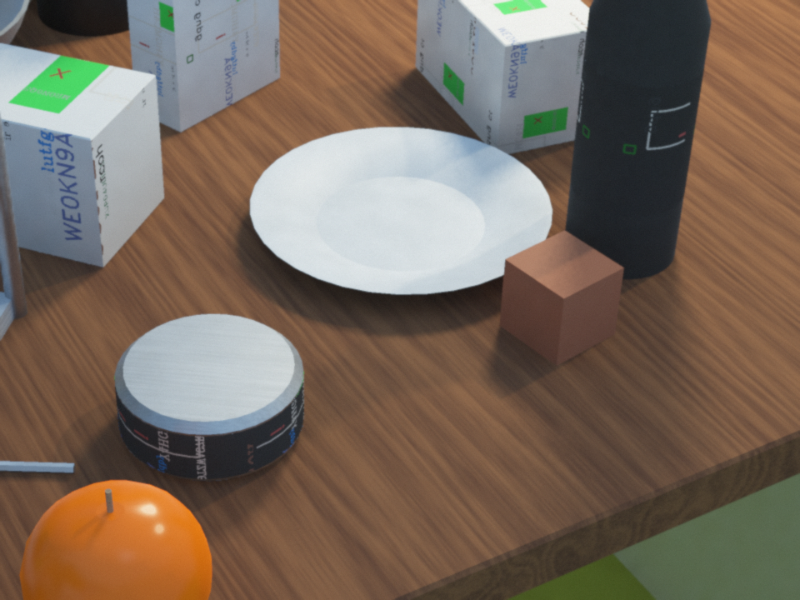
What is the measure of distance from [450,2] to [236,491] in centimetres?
37.1

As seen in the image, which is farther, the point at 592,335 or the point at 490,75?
the point at 490,75

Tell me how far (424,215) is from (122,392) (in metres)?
0.24

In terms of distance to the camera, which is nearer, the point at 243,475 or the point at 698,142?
the point at 243,475

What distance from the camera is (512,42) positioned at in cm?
91.1

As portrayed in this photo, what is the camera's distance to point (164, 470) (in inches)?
28.39

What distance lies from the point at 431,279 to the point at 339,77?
238 mm

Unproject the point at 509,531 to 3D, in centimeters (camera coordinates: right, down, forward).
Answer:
(4.7, 10.0, 70.6)

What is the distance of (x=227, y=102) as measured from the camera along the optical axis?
38.90 inches

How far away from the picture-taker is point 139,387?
722 mm

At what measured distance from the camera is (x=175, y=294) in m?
0.84

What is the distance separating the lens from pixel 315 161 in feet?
3.02

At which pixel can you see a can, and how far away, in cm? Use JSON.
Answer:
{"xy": [210, 397], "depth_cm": 71.8}

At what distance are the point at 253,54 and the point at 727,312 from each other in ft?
1.10

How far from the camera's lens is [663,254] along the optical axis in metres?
0.86

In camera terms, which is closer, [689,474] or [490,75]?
[689,474]

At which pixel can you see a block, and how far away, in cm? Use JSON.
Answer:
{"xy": [561, 297], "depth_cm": 77.5}

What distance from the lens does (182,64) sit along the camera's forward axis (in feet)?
3.09

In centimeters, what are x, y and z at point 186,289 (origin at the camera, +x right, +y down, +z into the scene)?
(-11.0, -0.5, 84.0)
